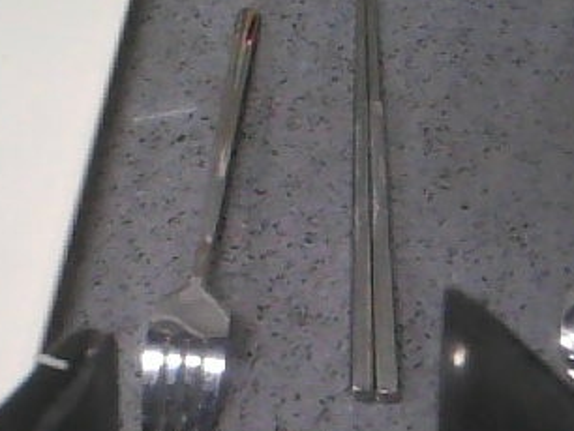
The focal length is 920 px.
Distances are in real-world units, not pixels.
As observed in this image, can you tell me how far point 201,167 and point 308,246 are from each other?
0.049 meters

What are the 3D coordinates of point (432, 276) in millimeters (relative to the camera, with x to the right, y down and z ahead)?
(47, 19, 302)

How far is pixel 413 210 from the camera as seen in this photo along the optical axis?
31.6 centimetres

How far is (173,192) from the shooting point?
1.045ft

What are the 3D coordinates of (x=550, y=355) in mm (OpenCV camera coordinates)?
(80, 42, 287)

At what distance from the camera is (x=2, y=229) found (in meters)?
0.306

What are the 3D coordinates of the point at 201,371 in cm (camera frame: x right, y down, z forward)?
(-2.5, 4.5, 27.4)

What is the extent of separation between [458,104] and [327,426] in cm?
13.4

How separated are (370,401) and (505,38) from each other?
16.3 cm

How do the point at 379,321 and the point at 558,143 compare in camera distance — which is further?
the point at 558,143

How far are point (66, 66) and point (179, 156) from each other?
0.062m

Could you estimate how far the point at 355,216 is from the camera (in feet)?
1.028

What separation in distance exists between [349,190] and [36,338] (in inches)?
4.53

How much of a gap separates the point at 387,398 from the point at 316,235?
0.198 ft

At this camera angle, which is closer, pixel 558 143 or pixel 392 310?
pixel 392 310

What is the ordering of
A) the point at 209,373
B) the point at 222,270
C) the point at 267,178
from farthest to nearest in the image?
1. the point at 267,178
2. the point at 222,270
3. the point at 209,373

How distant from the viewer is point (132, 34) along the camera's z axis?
0.361 m

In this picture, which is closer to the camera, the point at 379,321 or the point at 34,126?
the point at 379,321

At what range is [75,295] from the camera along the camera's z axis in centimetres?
29.5

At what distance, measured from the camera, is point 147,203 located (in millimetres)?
316

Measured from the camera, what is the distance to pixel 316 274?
0.989 feet

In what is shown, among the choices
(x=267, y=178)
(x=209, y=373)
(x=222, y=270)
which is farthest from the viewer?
(x=267, y=178)

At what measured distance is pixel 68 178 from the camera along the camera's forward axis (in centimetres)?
31.8
